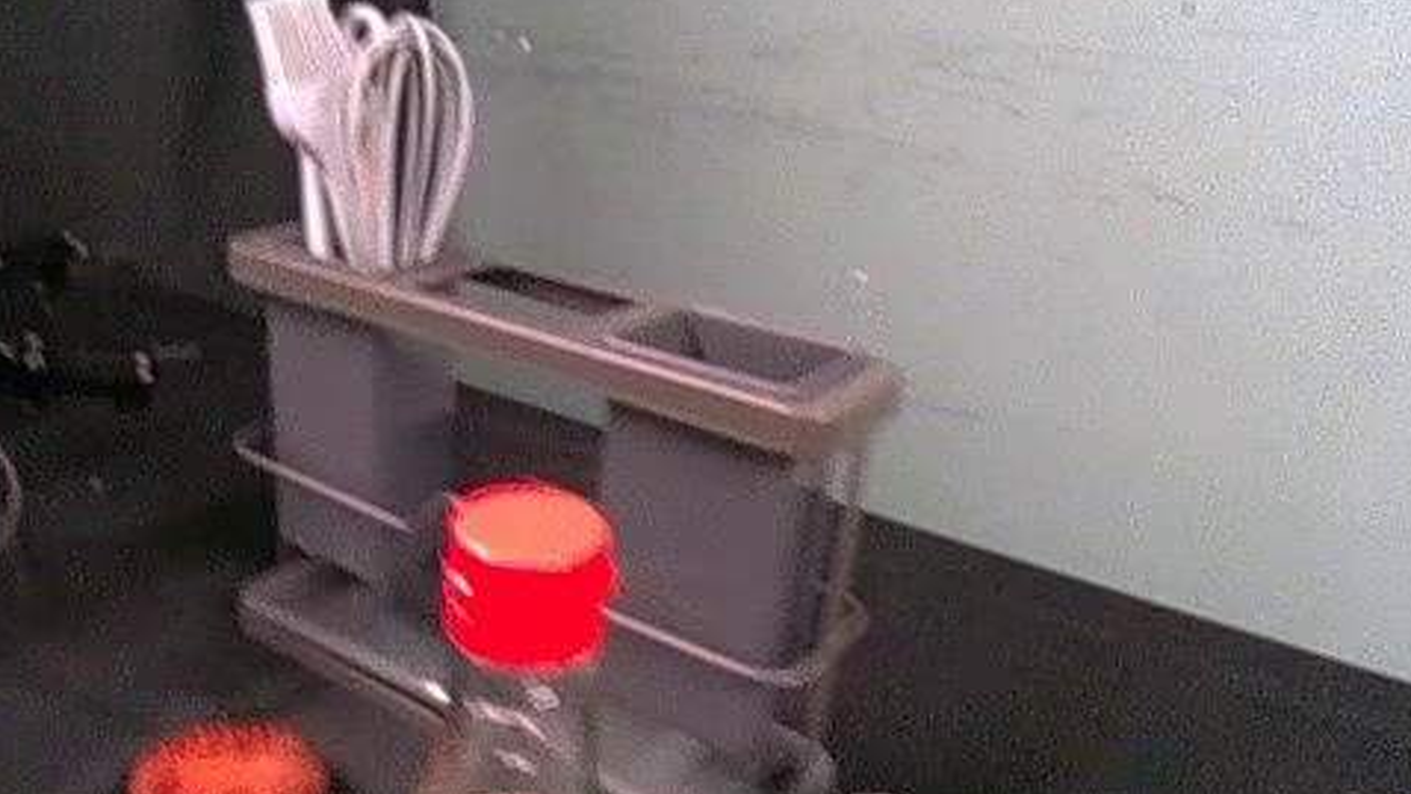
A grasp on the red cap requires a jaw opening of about 3 cm.
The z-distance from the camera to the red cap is 20 cm.
